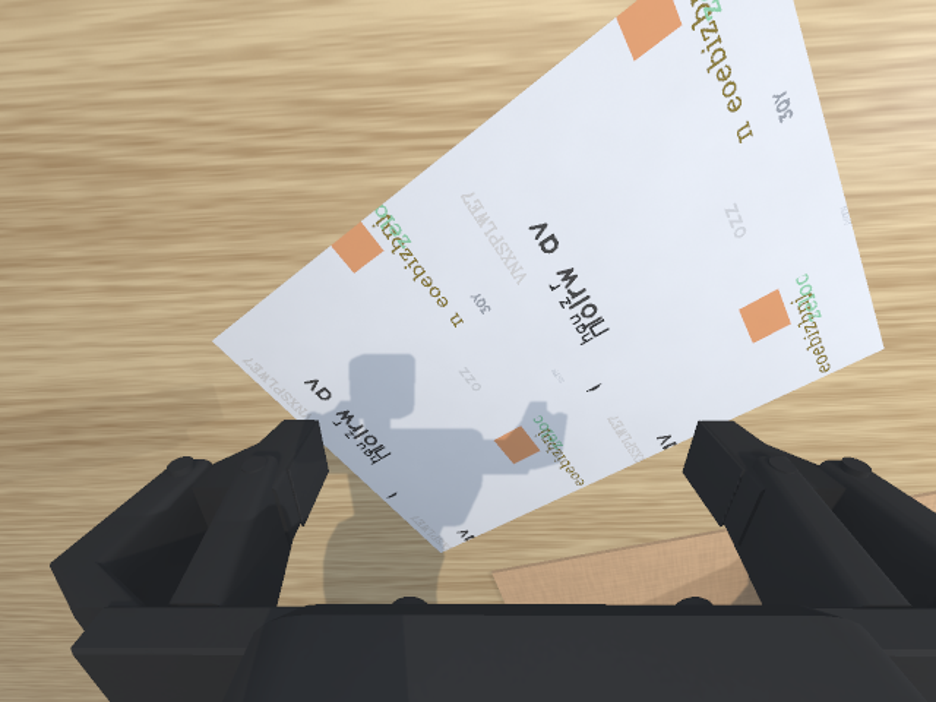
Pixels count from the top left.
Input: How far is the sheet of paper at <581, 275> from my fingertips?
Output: about 0.120 metres
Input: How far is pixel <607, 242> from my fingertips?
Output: about 0.128 metres
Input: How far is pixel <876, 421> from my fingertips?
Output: about 0.265 metres
